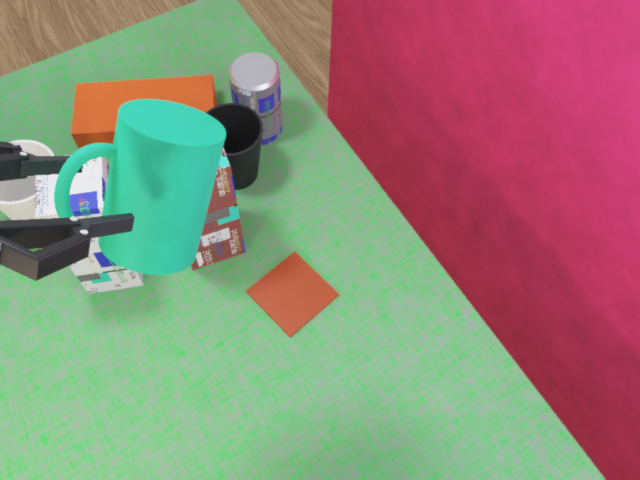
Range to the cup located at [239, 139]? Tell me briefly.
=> The cup located at [239, 139] is at a depth of 90.1cm.
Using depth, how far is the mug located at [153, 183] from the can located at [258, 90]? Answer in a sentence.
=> The distance from the mug located at [153, 183] to the can located at [258, 90] is 41.8cm.
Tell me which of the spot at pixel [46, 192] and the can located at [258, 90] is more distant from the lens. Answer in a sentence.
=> Between the spot at pixel [46, 192] and the can located at [258, 90], the object deeper in the scene is the can located at [258, 90].
